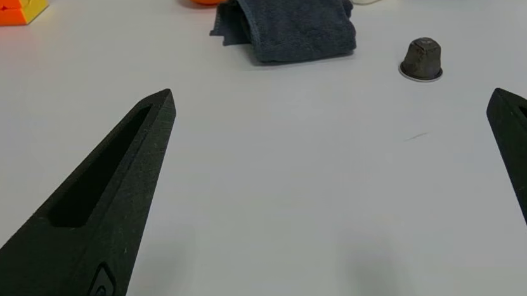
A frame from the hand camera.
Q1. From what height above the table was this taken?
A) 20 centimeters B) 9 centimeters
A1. A) 20 centimeters

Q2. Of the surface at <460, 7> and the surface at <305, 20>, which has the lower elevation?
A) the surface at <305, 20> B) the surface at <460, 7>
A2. B) the surface at <460, 7>

